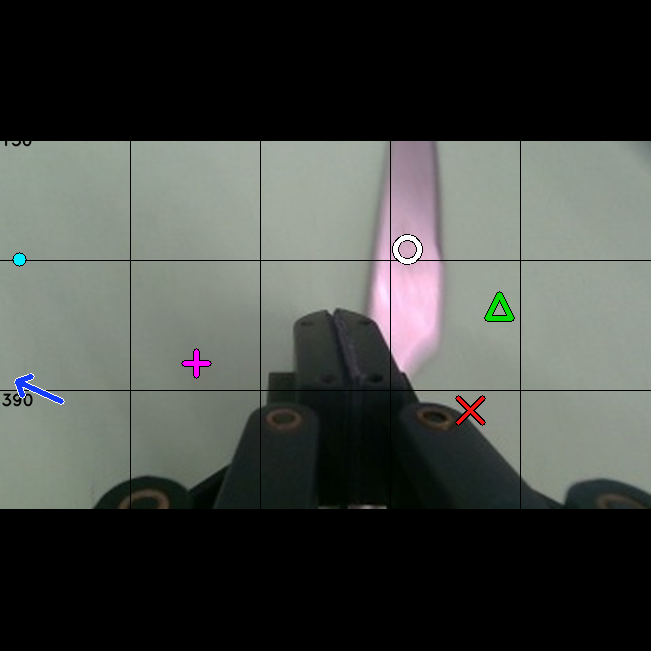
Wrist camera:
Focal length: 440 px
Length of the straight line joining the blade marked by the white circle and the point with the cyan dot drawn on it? roughly 138 mm
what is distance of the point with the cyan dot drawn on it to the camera That's 153 mm.
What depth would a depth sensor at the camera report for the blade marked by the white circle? Somewhere near 138 mm.
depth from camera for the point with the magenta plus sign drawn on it Depth: 141 mm.
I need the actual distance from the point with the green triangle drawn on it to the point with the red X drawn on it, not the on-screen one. About 31 mm.
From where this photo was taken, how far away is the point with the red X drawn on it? Its depth is about 130 mm.
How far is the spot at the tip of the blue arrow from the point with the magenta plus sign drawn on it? My estimate is 67 mm.
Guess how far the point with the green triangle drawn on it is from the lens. Roughly 133 mm.
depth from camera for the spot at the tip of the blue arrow Approximately 146 mm.
